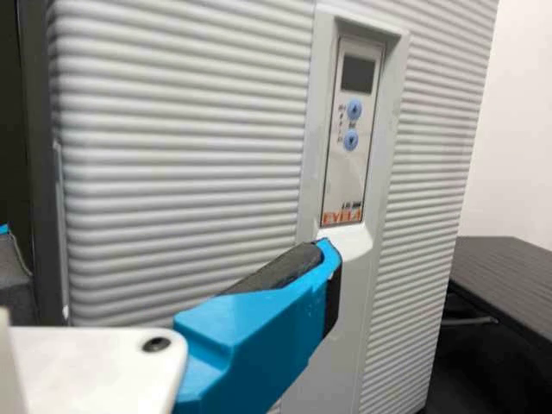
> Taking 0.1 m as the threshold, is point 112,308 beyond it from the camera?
Yes
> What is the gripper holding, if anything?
Nothing that can be seen.
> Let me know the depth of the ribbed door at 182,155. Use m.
0.186 m
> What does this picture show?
It shows a blue gripper finger in front of a ridged, light grey cabinet-like appliance with a small control panel.
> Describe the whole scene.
A large light grey appliance with horizontal ridges on its front fills most of the view, with a narrow control panel that has a small dark display and two blue buttons. A blue gripper finger with a black pad reaches up from the bottom in front of it. A dark surface and a pale wall are on the right.
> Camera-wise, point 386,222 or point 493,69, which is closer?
Point 386,222
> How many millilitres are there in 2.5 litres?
2500 millilitres
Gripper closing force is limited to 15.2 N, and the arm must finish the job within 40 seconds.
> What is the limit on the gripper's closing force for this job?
The closing force is limited to 15.2 N.
